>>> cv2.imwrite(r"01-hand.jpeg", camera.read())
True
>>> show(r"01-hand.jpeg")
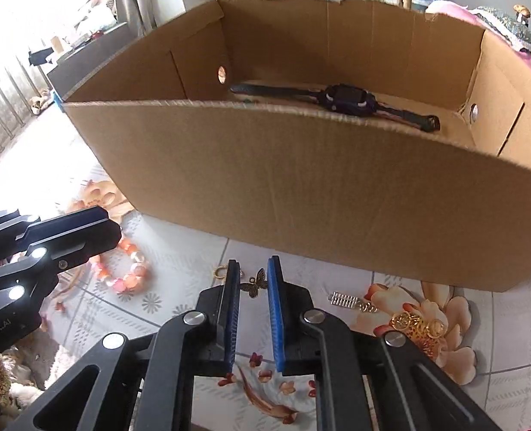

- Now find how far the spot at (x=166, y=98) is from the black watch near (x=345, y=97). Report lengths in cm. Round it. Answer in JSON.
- {"result_cm": 17}
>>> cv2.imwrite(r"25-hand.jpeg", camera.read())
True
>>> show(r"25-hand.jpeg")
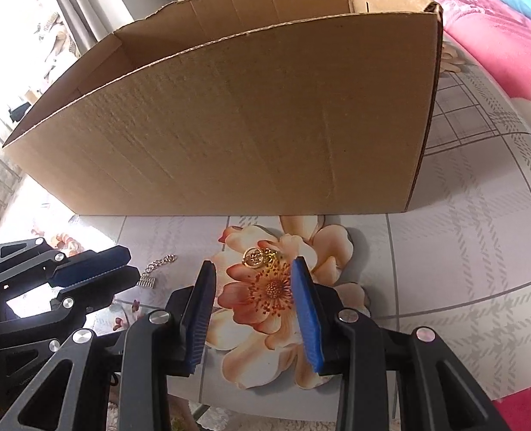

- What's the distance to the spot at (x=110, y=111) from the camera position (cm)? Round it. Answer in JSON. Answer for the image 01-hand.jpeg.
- {"result_cm": 10}
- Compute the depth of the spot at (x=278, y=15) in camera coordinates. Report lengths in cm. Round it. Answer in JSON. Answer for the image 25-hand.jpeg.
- {"result_cm": 22}
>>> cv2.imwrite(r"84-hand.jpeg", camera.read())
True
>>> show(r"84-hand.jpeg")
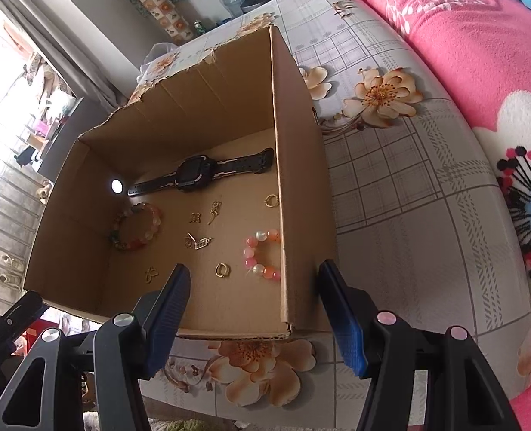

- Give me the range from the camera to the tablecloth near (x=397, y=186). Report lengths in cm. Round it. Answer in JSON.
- {"result_cm": 19}
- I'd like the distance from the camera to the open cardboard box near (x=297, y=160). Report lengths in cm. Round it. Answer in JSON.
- {"result_cm": 14}
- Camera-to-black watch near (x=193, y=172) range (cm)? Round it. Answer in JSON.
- {"result_cm": 28}
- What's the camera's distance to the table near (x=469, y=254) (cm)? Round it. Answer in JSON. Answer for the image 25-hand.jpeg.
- {"result_cm": 11}
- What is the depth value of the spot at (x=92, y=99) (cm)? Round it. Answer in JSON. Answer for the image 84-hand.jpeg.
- {"result_cm": 148}
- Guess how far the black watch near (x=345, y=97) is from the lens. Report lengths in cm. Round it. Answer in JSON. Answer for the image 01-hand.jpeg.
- {"result_cm": 24}
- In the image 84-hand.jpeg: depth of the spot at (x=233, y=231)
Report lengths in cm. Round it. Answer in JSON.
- {"result_cm": 25}
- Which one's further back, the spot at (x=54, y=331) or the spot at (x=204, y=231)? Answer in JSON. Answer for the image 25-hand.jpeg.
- {"result": "spot at (x=204, y=231)"}
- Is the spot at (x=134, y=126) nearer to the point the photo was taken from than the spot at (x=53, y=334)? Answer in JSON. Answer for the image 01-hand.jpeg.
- {"result": true}
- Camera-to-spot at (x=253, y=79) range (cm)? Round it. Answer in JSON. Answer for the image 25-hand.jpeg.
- {"result_cm": 8}
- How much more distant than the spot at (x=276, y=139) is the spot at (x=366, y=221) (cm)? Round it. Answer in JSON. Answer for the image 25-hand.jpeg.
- {"result_cm": 4}
